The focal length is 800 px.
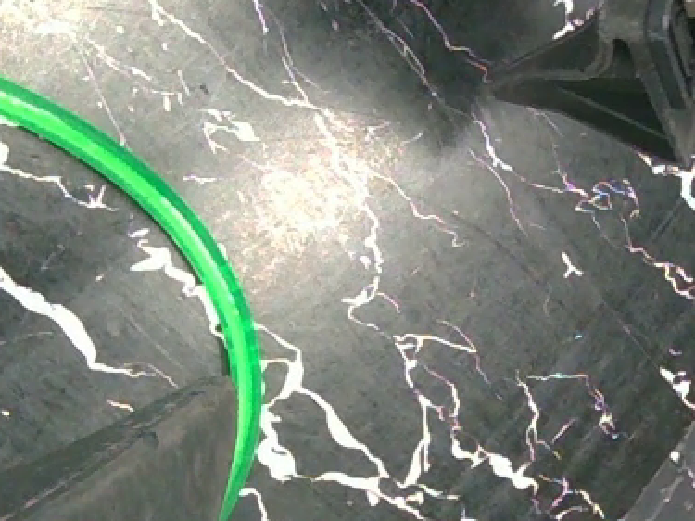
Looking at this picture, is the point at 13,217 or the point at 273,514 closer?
the point at 13,217

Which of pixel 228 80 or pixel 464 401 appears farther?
pixel 464 401

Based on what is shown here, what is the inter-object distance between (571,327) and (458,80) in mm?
130

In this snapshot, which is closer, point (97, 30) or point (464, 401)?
point (97, 30)

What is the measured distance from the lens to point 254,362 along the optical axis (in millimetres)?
316

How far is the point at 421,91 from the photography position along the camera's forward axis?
33.2 centimetres

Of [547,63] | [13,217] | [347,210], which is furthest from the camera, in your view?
[347,210]

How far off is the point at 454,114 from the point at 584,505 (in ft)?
0.700

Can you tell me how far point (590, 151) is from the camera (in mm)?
366

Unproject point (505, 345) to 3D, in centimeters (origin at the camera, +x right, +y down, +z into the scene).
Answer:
(7.4, 3.9, 36.5)

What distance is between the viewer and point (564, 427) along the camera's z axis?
385 mm

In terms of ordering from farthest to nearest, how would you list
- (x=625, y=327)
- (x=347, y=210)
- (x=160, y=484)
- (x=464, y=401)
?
(x=625, y=327) > (x=464, y=401) > (x=347, y=210) > (x=160, y=484)

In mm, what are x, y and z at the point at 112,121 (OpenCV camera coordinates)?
(-79, -47, 294)

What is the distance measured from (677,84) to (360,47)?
14.7 cm

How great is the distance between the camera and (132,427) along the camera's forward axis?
120mm

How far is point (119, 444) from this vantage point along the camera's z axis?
0.112 metres

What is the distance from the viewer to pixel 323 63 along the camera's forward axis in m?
0.316

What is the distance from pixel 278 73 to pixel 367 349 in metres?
0.116

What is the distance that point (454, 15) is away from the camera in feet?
1.090

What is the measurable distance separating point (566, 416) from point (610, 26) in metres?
0.240

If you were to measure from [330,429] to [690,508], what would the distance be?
9.17 inches

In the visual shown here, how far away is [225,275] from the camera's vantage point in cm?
30.6

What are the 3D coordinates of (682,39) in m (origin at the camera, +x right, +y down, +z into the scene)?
(0.085, -0.056, 0.195)
